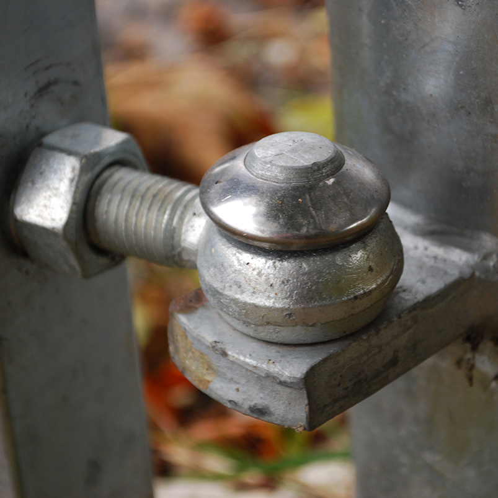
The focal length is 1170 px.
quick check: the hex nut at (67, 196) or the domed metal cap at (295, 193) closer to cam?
The domed metal cap
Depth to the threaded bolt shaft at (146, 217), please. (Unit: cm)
25.5cm
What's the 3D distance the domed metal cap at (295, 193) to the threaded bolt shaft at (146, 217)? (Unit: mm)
50mm
